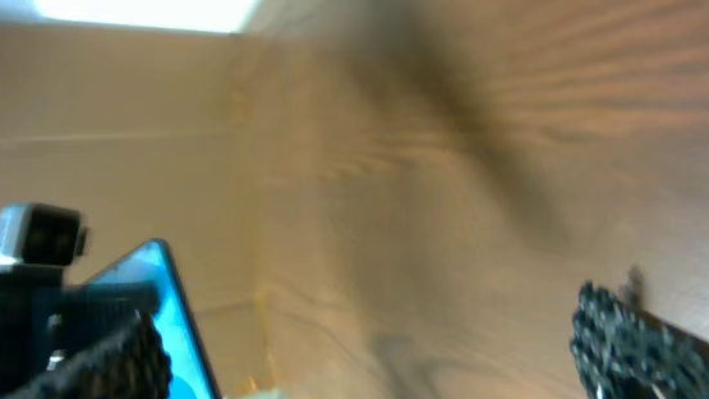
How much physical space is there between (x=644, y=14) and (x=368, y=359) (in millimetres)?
459

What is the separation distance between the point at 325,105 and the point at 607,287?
40.6 cm

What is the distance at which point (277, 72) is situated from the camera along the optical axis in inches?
27.72

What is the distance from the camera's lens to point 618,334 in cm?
7.9

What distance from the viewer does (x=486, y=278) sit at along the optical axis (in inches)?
13.27

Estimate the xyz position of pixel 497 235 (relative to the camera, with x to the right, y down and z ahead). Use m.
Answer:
(0.111, 0.028, 0.320)

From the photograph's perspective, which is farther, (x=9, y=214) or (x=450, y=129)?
(x=450, y=129)

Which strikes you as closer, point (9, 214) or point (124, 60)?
point (9, 214)

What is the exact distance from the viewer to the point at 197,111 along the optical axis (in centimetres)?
89.2

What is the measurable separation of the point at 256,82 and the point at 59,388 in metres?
0.803

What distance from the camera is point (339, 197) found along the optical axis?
21.72 inches

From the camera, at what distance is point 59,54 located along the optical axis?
30.08 inches

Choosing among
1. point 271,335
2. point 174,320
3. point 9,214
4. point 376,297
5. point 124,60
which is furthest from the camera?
point 271,335

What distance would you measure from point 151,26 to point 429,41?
714 millimetres

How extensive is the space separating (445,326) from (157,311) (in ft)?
0.833

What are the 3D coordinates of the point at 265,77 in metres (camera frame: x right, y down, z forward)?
(-0.165, -0.226, 0.762)

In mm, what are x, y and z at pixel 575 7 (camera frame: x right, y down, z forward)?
(133, -116, 245)

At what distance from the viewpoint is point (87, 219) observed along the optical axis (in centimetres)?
79.7

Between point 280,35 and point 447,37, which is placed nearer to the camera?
point 447,37

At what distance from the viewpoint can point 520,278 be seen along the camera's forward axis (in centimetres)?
30.7

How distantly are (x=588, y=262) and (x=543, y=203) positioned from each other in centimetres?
4.6

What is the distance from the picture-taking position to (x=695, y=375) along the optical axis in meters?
0.065

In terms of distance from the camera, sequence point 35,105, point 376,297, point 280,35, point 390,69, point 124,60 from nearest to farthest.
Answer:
point 390,69, point 376,297, point 280,35, point 35,105, point 124,60
